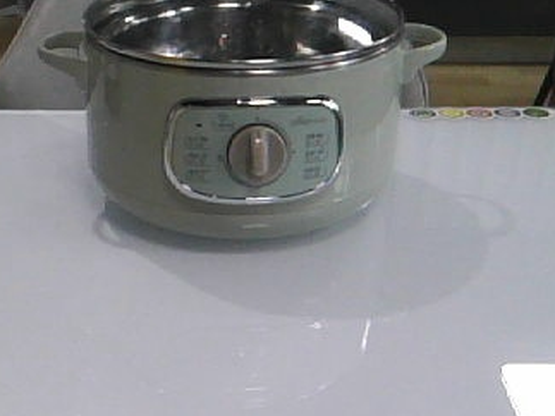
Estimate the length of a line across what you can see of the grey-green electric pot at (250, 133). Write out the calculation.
Physical size ≈ 25.8 cm
Edge pixels: (85, 13), (388, 174)
Size in pixels = √((388 - 85)² + (174 - 13)²) = 343 px
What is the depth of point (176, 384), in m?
0.491
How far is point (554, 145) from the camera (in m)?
0.790
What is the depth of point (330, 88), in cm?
56.0
